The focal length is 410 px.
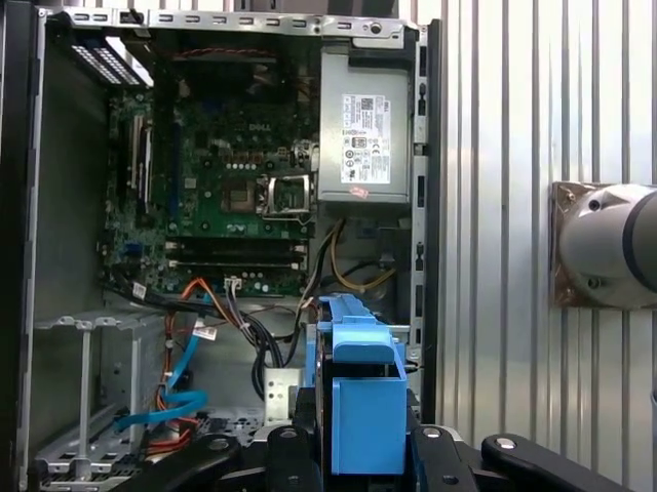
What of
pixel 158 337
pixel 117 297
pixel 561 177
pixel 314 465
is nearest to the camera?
pixel 314 465

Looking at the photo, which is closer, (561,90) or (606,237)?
(606,237)

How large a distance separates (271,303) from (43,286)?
23.2 centimetres

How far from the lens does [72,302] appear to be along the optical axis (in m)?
0.41

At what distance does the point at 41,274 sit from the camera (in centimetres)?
34.7

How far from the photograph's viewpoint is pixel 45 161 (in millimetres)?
363

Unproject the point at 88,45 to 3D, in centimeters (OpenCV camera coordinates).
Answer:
(-21.4, -18.5, 36.3)

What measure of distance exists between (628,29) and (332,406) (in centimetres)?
66.6

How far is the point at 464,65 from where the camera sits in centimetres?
52.0

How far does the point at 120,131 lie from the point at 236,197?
6.23 inches

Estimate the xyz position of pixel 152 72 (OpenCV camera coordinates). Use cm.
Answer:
(-18.6, -19.2, 43.4)

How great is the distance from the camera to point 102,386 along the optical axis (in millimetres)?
488

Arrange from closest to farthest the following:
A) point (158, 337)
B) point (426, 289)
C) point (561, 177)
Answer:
point (426, 289) < point (158, 337) < point (561, 177)

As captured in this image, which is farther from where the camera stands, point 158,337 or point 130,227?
point 130,227

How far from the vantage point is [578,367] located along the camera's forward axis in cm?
51.5

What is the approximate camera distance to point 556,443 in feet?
1.69

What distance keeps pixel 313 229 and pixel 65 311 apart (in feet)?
0.90

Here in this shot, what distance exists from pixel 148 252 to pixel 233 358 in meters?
0.16

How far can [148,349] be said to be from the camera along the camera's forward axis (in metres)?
0.38

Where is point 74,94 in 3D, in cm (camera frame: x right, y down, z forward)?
(-25.9, -16.1, 41.5)

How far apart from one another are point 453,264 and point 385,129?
0.757 feet

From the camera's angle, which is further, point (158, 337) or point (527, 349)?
point (527, 349)

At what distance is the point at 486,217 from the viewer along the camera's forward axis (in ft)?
1.69
